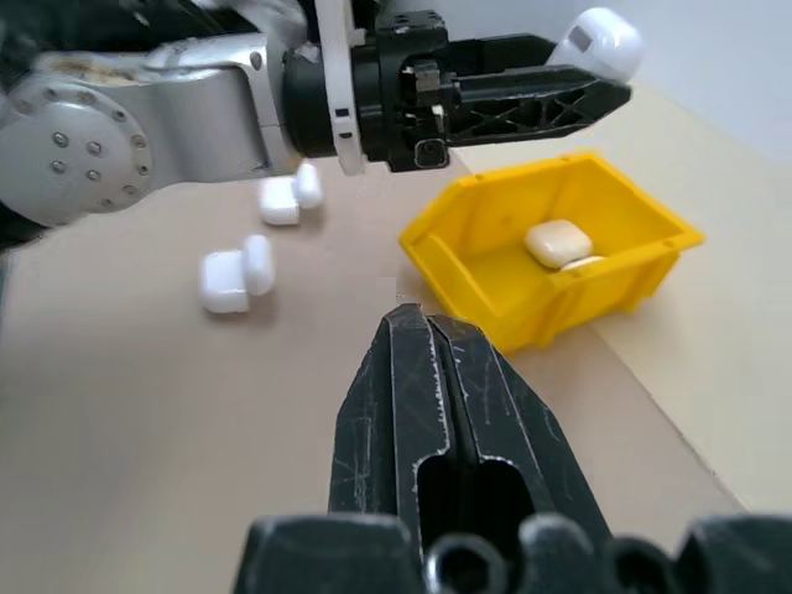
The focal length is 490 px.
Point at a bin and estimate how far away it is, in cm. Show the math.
Position in the image: (465, 246)
Opposite edges: (477, 175), (613, 311)
Size in pixels = sqrt((613 - 477)^2 + (311 - 175)^2) = 192 px
Physical size: about 14.1 cm
Depth = focal length * physical size / size in pixels = 490 * 14.1 / 192 = 36.0 cm
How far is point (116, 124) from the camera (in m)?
0.182
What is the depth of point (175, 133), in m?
0.191
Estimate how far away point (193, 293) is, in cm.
33.6
